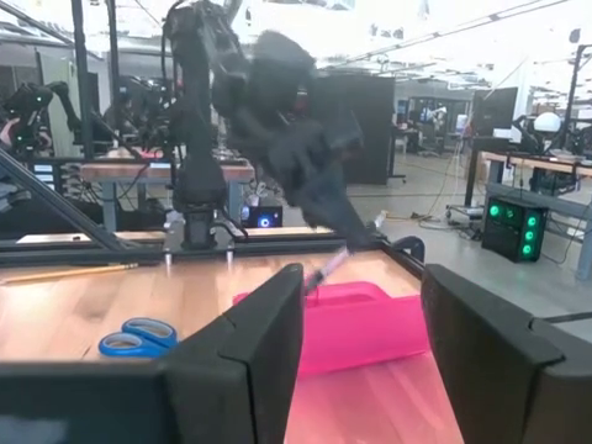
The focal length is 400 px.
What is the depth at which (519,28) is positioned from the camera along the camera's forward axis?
4398 millimetres

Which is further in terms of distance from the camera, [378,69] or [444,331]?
[378,69]

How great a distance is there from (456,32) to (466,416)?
5.465 metres

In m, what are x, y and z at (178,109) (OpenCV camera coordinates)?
(-0.195, -0.189, 0.675)

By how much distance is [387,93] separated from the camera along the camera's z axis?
4.946 m

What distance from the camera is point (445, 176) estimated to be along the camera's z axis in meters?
5.060

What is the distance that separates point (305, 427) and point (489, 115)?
4783 mm

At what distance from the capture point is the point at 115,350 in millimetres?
435

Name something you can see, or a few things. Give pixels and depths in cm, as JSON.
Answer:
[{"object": "box", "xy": [364, 331], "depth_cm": 39.4}]

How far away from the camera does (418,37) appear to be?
4.724 m

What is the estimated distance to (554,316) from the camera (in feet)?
8.112

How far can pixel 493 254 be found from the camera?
364.0cm

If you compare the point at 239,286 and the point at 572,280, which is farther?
the point at 572,280

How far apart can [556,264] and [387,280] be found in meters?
3.524

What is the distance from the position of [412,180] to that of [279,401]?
5.346 m

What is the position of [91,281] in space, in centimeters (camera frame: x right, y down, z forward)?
(-31.2, 9.2, 63.0)

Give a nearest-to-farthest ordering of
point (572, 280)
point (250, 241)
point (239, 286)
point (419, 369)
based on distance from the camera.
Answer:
1. point (419, 369)
2. point (239, 286)
3. point (250, 241)
4. point (572, 280)

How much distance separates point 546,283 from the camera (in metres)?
3.003
